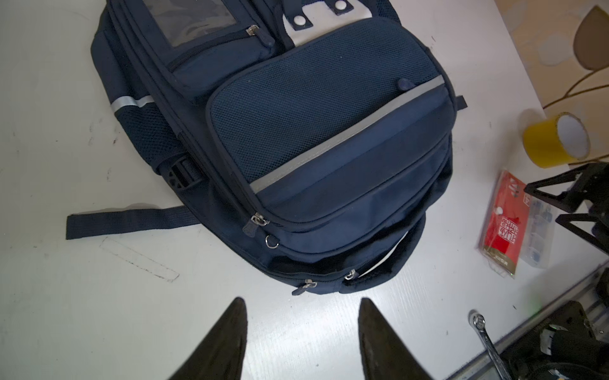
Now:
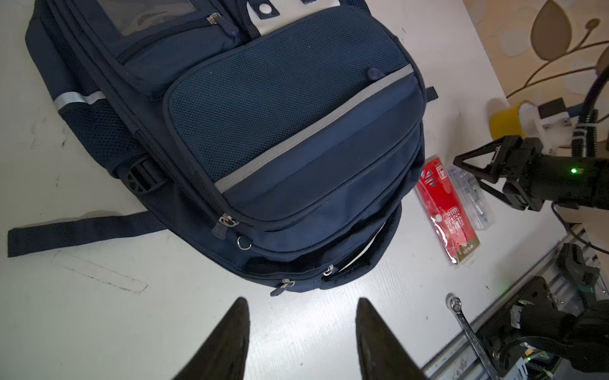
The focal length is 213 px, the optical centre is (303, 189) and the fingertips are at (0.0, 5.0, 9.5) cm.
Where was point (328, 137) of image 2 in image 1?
[356, 145]
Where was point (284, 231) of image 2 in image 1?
[309, 233]
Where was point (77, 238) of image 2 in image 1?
[122, 227]
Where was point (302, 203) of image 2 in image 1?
[329, 207]
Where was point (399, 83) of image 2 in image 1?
[429, 94]
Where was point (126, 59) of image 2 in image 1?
[175, 67]
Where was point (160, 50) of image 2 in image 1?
[203, 59]
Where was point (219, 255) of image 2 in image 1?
[247, 251]
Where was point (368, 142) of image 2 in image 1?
[396, 151]
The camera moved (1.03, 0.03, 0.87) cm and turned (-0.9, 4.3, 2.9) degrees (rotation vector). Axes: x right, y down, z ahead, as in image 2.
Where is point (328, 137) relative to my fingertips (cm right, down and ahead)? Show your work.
Match in image 1: (356, 145)
Lens distortion: small
Corrected for the turn = (356, 145) rotated by (0.9, -4.3, -2.9) degrees = (337, 140)
Parallax in x = 337 − 328 = 9 px, too small to triangulate
Estimated depth ≈ 18.8 cm
Right of the camera ≈ 2.1 cm
Down from the camera ≈ -4.3 cm
From the fingertips = (right, down, depth) − fingertips = (2.1, -4.3, 18.8) − (0.0, 5.0, 9.5) = (2.1, -9.3, 9.3) cm
Is that point where the fingertips would close? no
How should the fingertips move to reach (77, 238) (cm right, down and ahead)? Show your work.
Match in image 1: (122, 227)
Lens distortion: small
Corrected for the turn = (122, 227) rotated by (0.9, -4.3, -2.9) degrees = (95, 236)
Parallax in x = 95 − 77 = 18 px
Pixels from centre = 95 − 303 = -208 px
Depth = (focal length × move right − pixels from centre × move ahead) ÷ parallax = (213 × 1.03 − (-208) × 0.87) ÷ 18 = (219.39 − (-180.96)) ÷ 18 = 400.35 ÷ 18 = 22.2 cm
Right of the camera ≈ -23.8 cm
Down from the camera ≈ 4.9 cm
From the fingertips = (right, down, depth) − fingertips = (-23.8, 4.9, 22.2) − (0.0, 5.0, 9.5) = (-23.8, -0.1, 12.7) cm
Is that point where the fingertips would close? no
